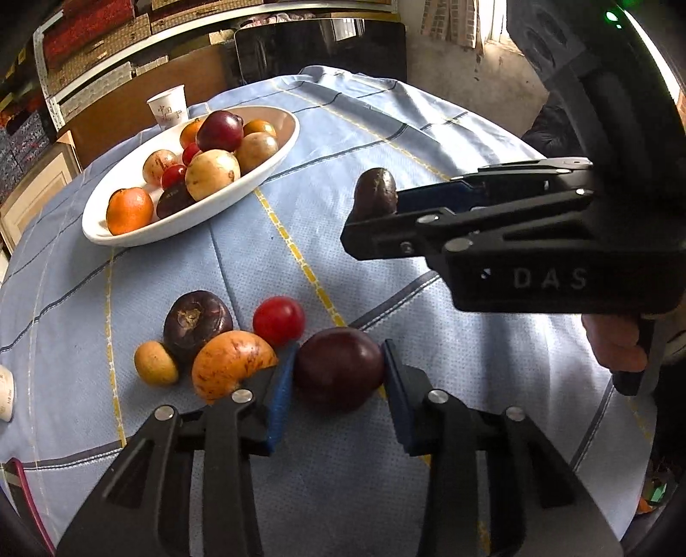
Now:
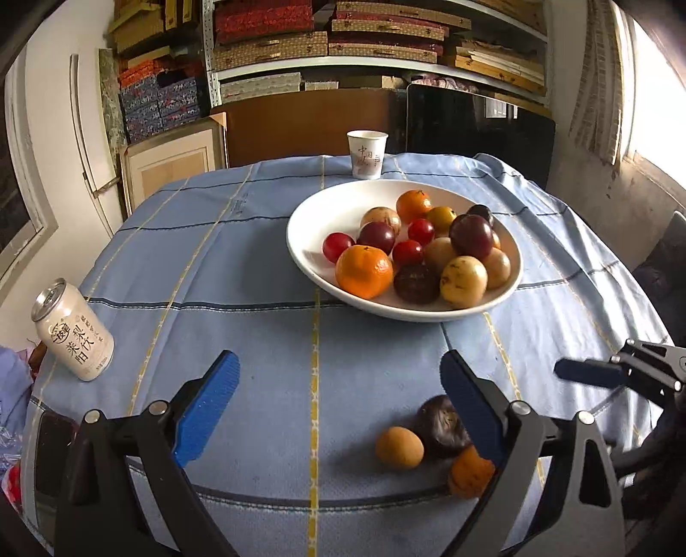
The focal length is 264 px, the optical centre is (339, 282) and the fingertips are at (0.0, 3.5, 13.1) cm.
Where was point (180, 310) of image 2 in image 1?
[39, 320]
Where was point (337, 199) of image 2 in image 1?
[133, 164]
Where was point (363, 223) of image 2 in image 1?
[145, 172]
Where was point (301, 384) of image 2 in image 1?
[100, 334]
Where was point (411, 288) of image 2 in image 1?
[167, 206]
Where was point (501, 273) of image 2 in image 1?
[261, 153]
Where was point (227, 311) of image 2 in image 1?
[62, 302]
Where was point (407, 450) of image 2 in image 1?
[148, 363]
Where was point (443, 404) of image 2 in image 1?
[184, 304]
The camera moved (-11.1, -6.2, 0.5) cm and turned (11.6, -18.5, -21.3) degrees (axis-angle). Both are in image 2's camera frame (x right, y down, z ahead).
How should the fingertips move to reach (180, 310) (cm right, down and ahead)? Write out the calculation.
In image 1: (39, 320)
Lens distortion: too large to triangulate
Depth by eye ≈ 23.0 cm
Right of the camera ≈ -15.9 cm
Down from the camera ≈ 2.8 cm
From the fingertips = (right, down, depth) − fingertips = (-15.9, 2.8, 23.0) − (0.0, 3.5, 13.1) = (-15.9, -0.7, 9.9) cm
Between the fingers? no
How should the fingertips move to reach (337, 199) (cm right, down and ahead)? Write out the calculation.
In image 1: (133, 164)
Lens distortion: too large to triangulate
Depth by eye ≈ 33.3 cm
Right of the camera ≈ -0.3 cm
Down from the camera ≈ -10.8 cm
From the fingertips = (right, down, depth) − fingertips = (-0.3, -10.8, 33.3) − (0.0, 3.5, 13.1) = (-0.3, -14.3, 20.2) cm
Between the fingers? no
